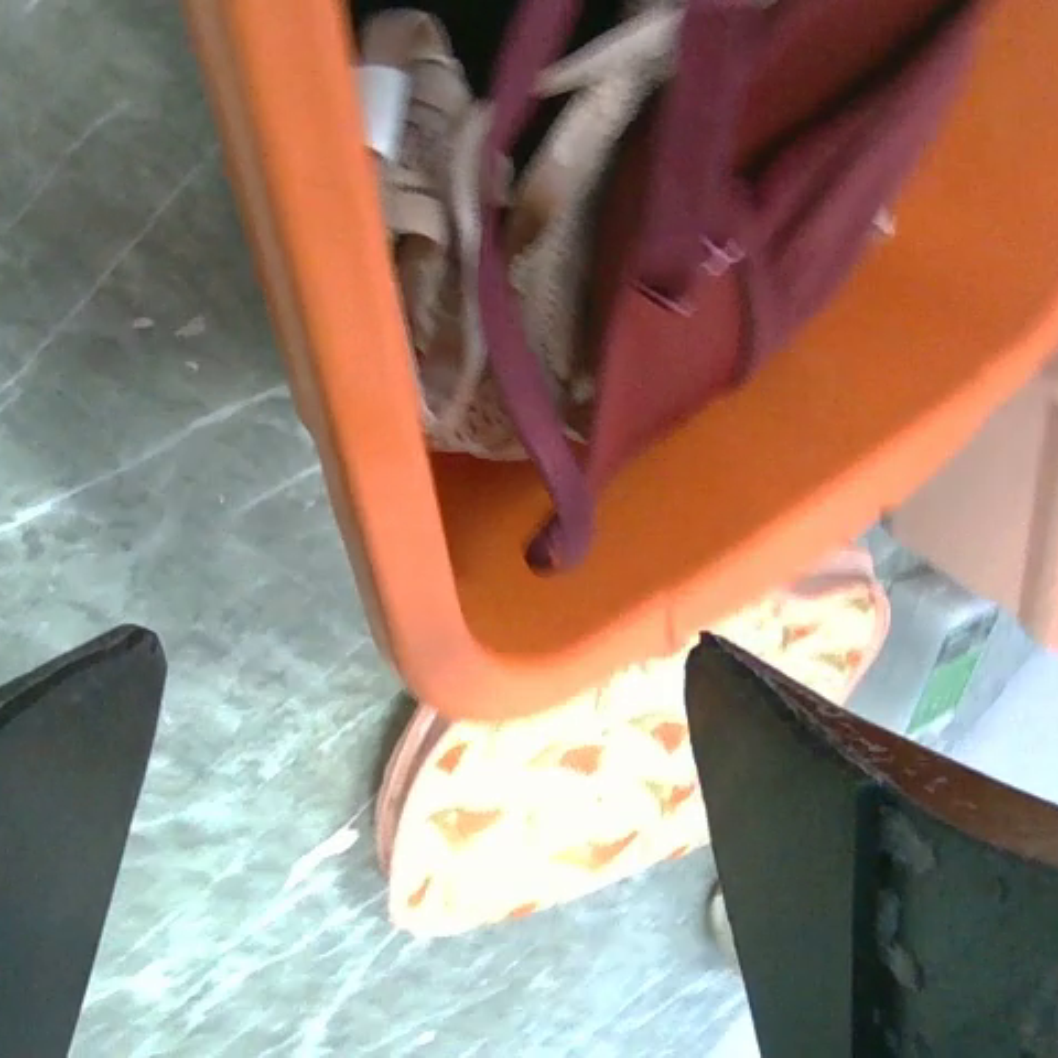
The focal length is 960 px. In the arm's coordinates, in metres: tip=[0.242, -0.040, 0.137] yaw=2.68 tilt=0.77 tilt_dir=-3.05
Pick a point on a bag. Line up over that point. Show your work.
Bag: at (534, 805)
Where the gripper would land: (109, 407)
Gap right in the image ≈ 0.137 m
Gap up in the image ≈ -0.204 m
Image right, in the arm's axes = (cos(yaw), sin(yaw)) = (cos(2.68), sin(2.68)) = (-0.895, 0.445)
Image up, in the arm's axes = (-sin(yaw), cos(yaw)) = (-0.445, -0.895)
Move = gap right × image right + gap up × image up = 0.137 × (-0.895, 0.445) + (-0.204) × (-0.445, -0.895) = (-0.032, 0.244) m
Goal = tip + move = (0.242, -0.040) + (-0.032, 0.244) = (0.210, 0.204) m
Distance to move = √((-0.032)² + 0.244²) = 0.246 m
Lined up before moving (within 0.02 m)? 0.246 ≥ 0.02, so no
